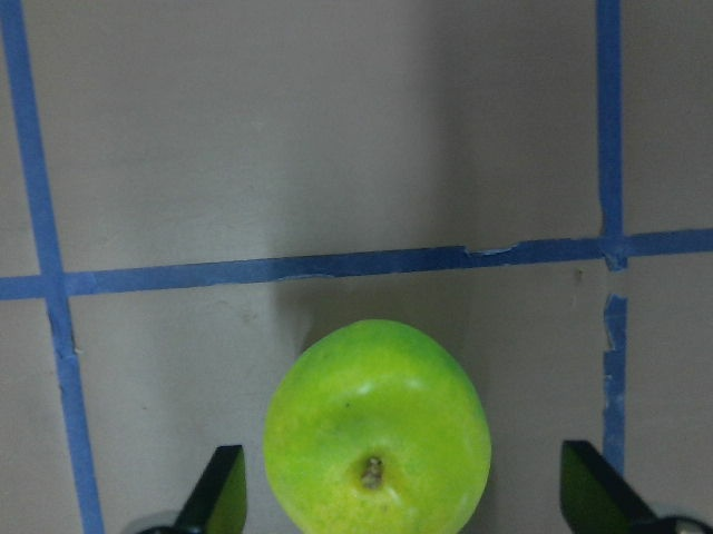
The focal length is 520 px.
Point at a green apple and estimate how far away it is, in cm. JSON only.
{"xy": [377, 442], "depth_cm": 15.5}
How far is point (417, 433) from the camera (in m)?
0.157
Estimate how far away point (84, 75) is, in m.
0.195
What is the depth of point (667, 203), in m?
0.207
